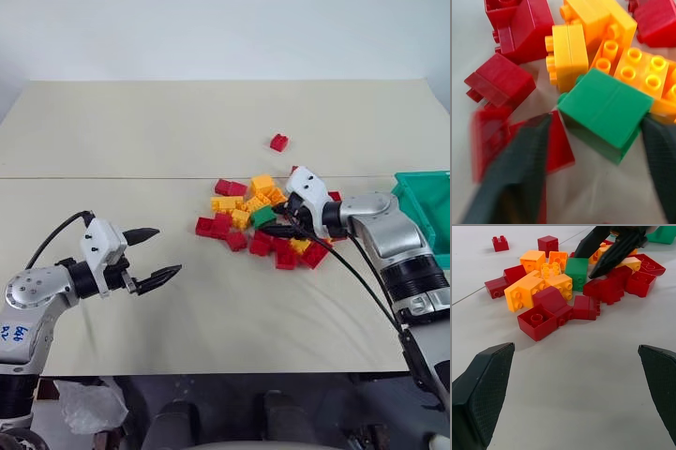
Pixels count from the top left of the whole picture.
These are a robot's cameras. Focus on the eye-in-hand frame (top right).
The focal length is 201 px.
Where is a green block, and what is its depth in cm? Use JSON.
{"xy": [606, 112], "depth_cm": 9.2}
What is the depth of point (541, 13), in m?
0.125
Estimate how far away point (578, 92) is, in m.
0.097
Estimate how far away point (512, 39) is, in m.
0.132
